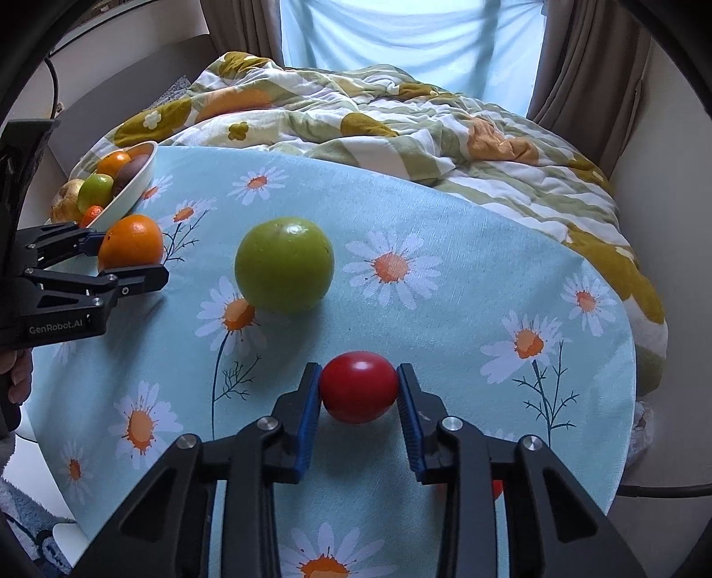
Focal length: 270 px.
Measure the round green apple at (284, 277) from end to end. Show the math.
Physical size ≈ 4.7 cm
Edge pixels: (284, 217), (284, 313)
Size in the image = 313 − 217 = 96 px
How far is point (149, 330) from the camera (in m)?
0.15
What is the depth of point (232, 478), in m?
0.05
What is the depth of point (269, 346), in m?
0.14
